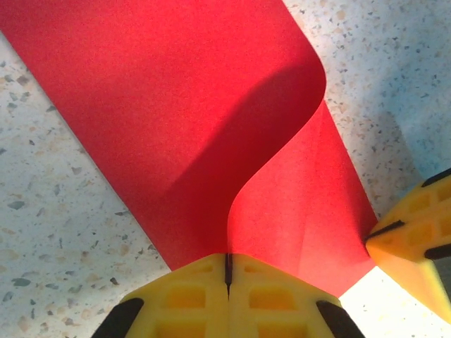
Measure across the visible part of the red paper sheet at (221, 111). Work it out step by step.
Physical size ≈ 9.9 cm
Edge pixels: (113, 188), (311, 48)
Size in pixels = √((311 - 113)² + (188 - 48)²) = 242 px
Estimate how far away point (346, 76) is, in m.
0.125
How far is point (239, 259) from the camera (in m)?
0.084
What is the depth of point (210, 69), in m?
0.104
